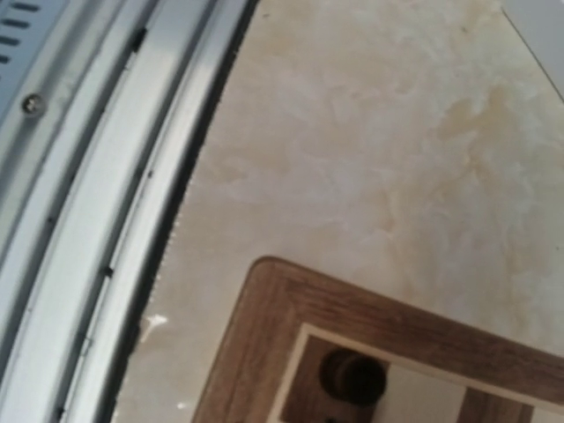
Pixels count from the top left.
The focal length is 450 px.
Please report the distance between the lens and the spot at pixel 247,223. 18.4 cm
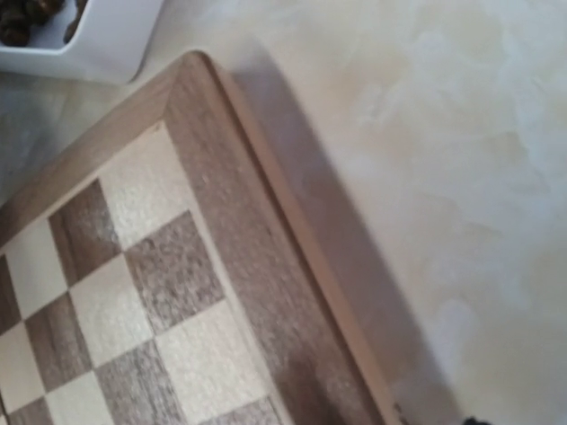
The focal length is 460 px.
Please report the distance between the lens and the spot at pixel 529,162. 12.9 cm
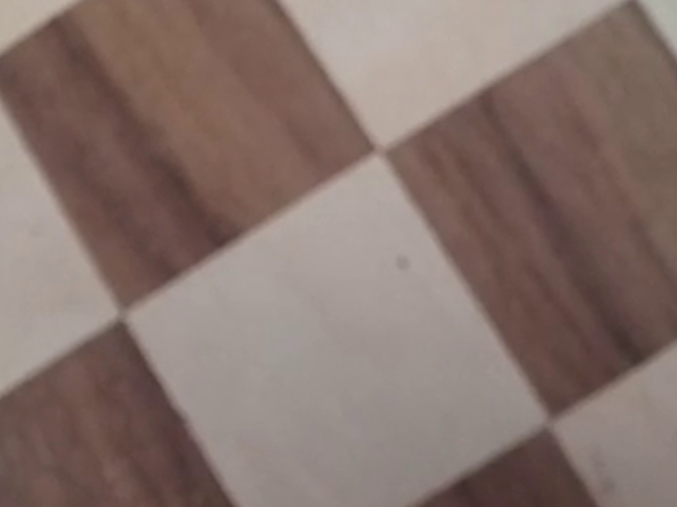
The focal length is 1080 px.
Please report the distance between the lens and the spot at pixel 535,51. 10.6 cm
